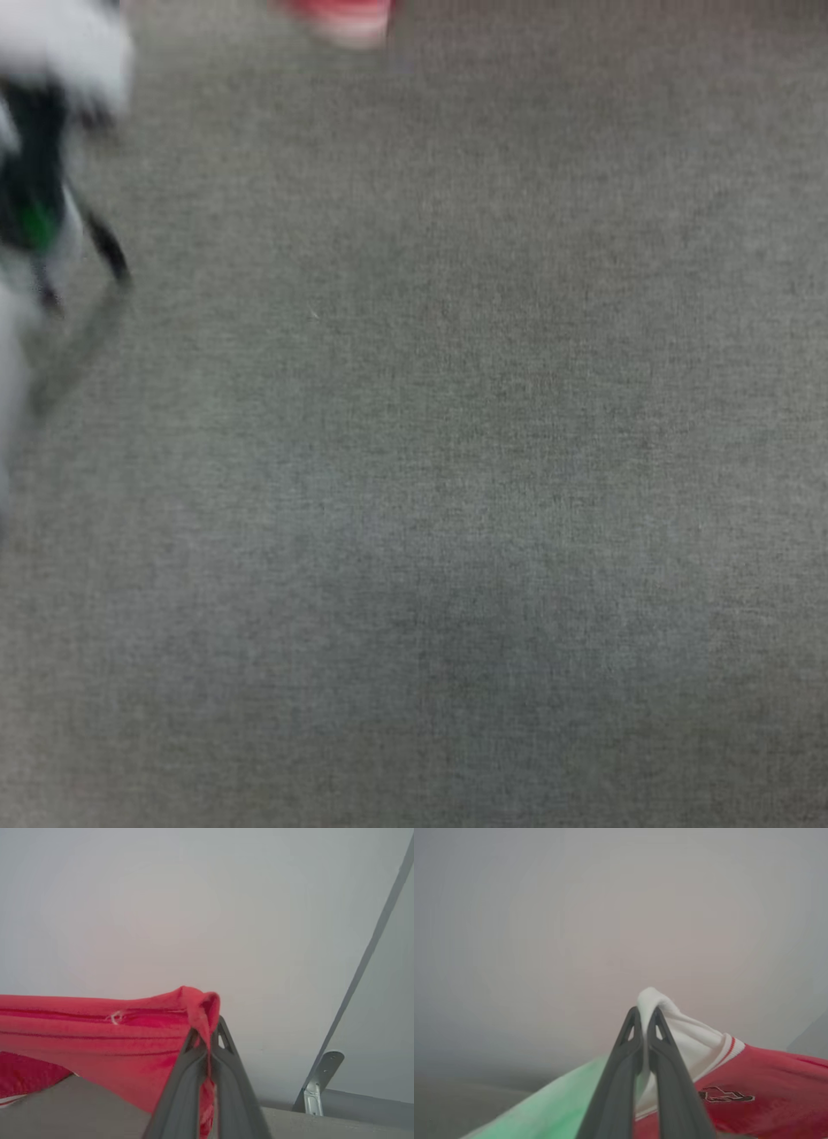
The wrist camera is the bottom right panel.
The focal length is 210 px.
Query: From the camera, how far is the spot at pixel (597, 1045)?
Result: Measured from the camera, the spot at pixel (597, 1045) is 427 millimetres away.
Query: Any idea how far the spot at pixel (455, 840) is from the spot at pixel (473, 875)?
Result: Straight-line distance, the spot at pixel (455, 840) to the spot at pixel (473, 875): 43 millimetres.
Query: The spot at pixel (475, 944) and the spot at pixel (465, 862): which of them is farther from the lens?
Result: Of the spot at pixel (475, 944) and the spot at pixel (465, 862), the more distant from the viewpoint is the spot at pixel (475, 944).
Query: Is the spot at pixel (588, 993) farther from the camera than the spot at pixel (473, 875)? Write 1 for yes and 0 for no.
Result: 1
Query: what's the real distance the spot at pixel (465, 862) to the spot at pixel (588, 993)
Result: The real-world distance between the spot at pixel (465, 862) and the spot at pixel (588, 993) is approximately 246 millimetres.
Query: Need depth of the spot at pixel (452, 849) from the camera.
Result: The camera sees the spot at pixel (452, 849) at a depth of 275 millimetres.
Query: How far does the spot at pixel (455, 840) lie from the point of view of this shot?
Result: The spot at pixel (455, 840) sits 270 millimetres from the camera.
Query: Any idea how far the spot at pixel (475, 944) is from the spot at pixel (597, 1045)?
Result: The real-world distance between the spot at pixel (475, 944) and the spot at pixel (597, 1045) is approximately 265 millimetres.
